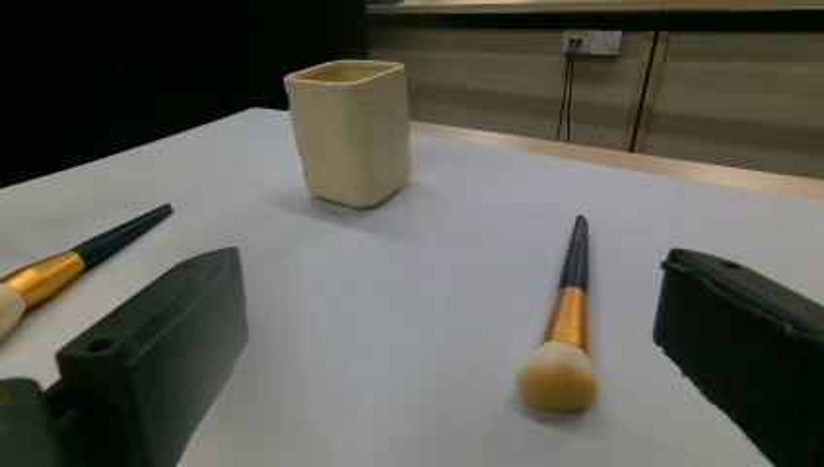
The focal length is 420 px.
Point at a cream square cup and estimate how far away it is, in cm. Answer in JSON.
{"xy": [348, 131], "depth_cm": 32.5}
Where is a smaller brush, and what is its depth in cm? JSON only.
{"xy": [568, 312], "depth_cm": 22.6}
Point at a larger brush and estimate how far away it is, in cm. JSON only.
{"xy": [57, 267], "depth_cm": 29.0}
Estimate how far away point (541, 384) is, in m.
0.187
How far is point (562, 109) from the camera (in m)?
1.418
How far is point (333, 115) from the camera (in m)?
0.322
